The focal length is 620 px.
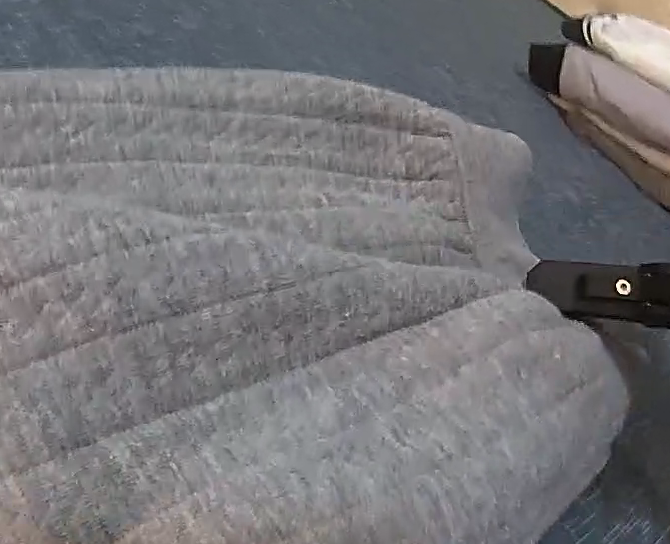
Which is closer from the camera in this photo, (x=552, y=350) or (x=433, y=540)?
(x=433, y=540)

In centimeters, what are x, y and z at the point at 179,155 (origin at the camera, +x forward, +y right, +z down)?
(16.9, -4.2, -3.4)

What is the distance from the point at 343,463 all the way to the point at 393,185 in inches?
4.20

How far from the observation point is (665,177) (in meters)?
0.48

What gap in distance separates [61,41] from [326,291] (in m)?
0.26

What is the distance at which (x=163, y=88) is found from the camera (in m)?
0.18

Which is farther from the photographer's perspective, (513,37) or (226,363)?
(513,37)

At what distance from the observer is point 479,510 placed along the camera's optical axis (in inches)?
5.38

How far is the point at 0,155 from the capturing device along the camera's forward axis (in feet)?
0.46

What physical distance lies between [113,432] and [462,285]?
0.374 feet

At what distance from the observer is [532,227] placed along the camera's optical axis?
0.37 m

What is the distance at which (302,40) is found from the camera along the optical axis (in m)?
0.42

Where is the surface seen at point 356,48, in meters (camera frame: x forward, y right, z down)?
(0.452, 0.021, -0.173)

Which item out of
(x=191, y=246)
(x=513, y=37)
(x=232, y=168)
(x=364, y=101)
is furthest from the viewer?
(x=513, y=37)

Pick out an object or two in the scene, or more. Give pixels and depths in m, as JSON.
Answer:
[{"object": "grey fleece garment", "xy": [195, 315], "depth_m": 0.136}]

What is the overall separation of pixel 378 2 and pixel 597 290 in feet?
1.48

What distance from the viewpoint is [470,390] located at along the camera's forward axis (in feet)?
0.52

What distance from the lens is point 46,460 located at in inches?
4.16
